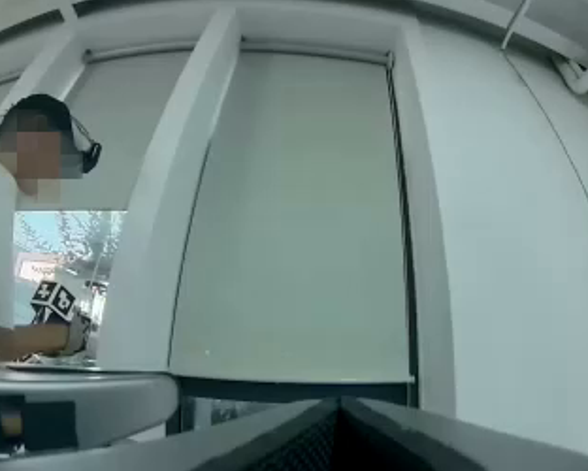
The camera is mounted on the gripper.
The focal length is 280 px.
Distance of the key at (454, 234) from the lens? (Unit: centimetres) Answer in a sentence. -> I'd need a view that shows the key, and this one doesn't.
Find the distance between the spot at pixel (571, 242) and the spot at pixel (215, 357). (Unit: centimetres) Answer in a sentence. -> I'd say 119.2cm.
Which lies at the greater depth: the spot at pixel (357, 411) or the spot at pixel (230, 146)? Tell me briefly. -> Probably the spot at pixel (230, 146).
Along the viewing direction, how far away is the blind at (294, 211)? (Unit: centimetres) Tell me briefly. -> Roughly 92.8cm from the viewpoint.
